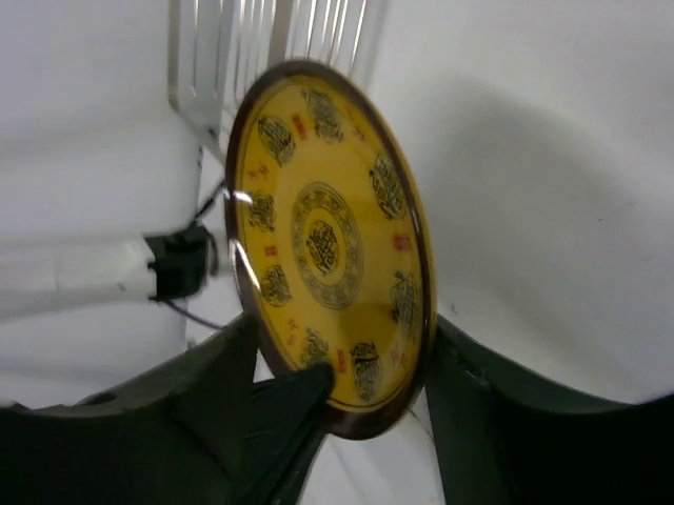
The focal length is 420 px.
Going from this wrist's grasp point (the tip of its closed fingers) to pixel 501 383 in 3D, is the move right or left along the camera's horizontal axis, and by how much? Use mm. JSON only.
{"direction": "right", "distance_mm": 35}

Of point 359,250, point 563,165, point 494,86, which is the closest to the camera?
point 359,250

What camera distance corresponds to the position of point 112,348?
95.3 cm

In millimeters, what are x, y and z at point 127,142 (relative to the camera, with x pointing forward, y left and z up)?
(749, 377, 214)

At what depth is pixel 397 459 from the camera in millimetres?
398

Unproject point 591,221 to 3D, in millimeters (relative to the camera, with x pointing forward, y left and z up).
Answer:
(233, -145, 22)

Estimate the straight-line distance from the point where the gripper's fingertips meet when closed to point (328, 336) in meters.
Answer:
0.035

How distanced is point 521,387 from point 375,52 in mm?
356

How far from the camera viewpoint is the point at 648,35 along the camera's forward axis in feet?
0.659

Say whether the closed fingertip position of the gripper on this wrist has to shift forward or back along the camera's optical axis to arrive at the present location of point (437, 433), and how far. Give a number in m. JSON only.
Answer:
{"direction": "back", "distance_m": 0.034}

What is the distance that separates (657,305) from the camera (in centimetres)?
21.0

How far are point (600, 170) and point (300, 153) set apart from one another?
17.3 centimetres

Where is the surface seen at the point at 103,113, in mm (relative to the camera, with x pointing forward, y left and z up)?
(699, 394, 250)

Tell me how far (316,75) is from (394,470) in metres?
0.383

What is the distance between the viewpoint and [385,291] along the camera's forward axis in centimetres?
14.0

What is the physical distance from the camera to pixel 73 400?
0.980m

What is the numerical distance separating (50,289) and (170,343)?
64.0 cm

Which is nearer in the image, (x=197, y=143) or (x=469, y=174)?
(x=469, y=174)

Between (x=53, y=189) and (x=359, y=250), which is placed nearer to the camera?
(x=359, y=250)

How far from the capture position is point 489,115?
280mm

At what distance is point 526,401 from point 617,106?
21.5 cm

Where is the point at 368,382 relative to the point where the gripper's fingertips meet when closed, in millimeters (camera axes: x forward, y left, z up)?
(7, -14, -23)

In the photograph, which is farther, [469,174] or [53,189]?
[53,189]

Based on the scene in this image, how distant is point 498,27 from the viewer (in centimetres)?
26.7

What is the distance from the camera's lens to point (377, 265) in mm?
141

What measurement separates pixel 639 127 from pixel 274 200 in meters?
0.189

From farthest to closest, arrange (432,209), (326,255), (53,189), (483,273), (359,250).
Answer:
(53,189)
(432,209)
(483,273)
(326,255)
(359,250)
